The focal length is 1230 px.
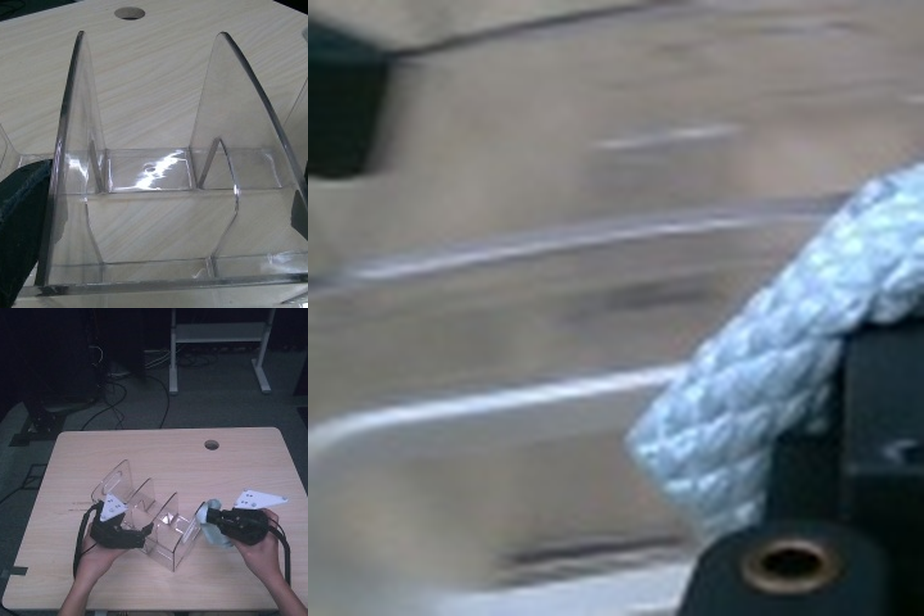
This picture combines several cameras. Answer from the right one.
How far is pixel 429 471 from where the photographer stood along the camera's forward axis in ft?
1.02

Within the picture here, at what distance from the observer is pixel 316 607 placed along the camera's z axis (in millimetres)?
289

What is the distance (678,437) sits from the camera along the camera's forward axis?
96 millimetres

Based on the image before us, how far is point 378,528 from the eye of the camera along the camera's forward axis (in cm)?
30.1

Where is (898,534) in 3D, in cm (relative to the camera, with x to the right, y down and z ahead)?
(1.7, 1.4, 7.2)

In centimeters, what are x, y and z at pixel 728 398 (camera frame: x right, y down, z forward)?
(0.9, 0.7, 9.4)

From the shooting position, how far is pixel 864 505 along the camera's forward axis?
0.07 metres

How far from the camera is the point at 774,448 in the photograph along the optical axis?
0.09 meters

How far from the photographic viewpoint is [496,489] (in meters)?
0.30

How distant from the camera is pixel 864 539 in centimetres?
6.9

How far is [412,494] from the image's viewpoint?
307 mm

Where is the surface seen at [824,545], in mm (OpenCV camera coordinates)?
(12, 14, 69)

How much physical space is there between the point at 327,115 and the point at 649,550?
12.9 cm
